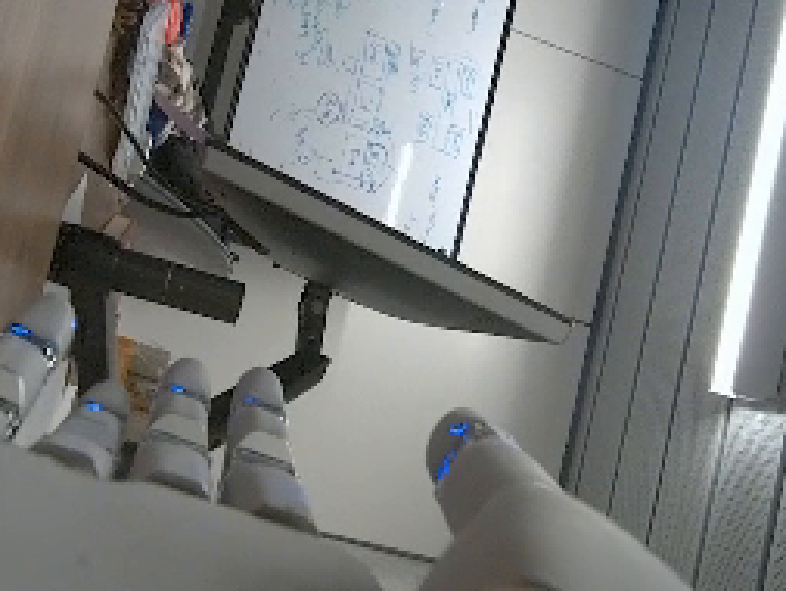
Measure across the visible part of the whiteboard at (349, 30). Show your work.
Actual size: about 76.0 cm
Edge pixels: (262, 8), (497, 70)
Size in the image = sqrt((497 - 262)^2 + (70 - 8)^2) = 243 px
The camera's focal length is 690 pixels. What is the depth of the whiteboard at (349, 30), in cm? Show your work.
Distance = focal length * actual size / size in the image = 690 * 76.0 / 243 = 215.8 cm
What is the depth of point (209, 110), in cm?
204.0
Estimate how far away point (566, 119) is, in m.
2.491
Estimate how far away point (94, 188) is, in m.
0.928
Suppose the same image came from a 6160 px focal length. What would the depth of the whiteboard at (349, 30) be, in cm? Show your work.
Distance = focal length * actual size / size in the image = 6160 * 76.0 / 243 = 1926.6 cm
